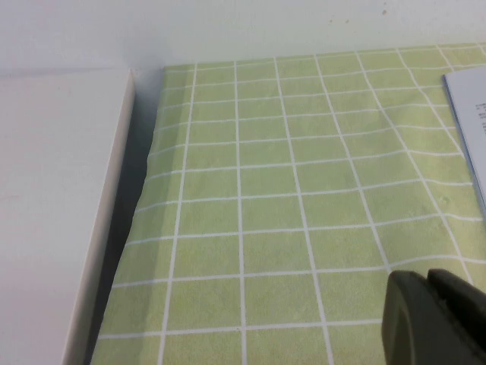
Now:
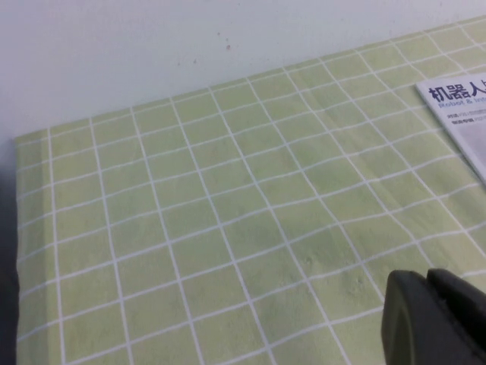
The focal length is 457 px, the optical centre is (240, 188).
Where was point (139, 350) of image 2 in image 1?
[250, 240]
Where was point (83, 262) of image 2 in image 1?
[208, 164]
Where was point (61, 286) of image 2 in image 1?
[185, 177]
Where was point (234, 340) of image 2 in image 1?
[350, 252]
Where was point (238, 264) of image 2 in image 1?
[364, 191]
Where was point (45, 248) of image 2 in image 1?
[176, 146]
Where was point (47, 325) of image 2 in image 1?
[166, 203]
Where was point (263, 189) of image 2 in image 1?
[401, 137]
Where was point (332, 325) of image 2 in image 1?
[465, 261]
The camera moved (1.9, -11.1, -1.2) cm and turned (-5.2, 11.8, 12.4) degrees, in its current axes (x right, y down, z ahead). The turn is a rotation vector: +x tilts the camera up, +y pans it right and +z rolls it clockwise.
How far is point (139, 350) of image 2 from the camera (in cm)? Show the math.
Same point in image 1: (250, 240)
Lens distortion: small
Corrected for the turn = (250, 240) rotated by (5.2, -11.8, -12.4) degrees = (162, 206)
Parallax in y = 206 − 350 = -144 px
Pixels from centre = 206 − 188 = 18 px
Depth = (focal length × move down − pixels from centre × move ahead) ÷ parallax = (457 × (-11.1) − 18 × (-1.2)) ÷ (-144) = (-5072.7 − (-21.6)) ÷ (-144) = -5051.1 ÷ (-144) = 35.1 cm
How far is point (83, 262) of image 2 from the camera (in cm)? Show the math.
Same point in image 1: (208, 164)
Lens distortion: small
Corrected for the turn = (208, 164) rotated by (5.2, -11.8, -12.4) degrees = (101, 139)
Parallax in y = 139 − 262 = -123 px
Pixels from centre = 139 − 188 = -49 px
Depth = (focal length × move down − pixels from centre × move ahead) ÷ parallax = (457 × (-11.1) − (-49) × (-1.2)) ÷ (-123) = (-5072.7 − 58.8) ÷ (-123) = -5131.5 ÷ (-123) = 41.7 cm
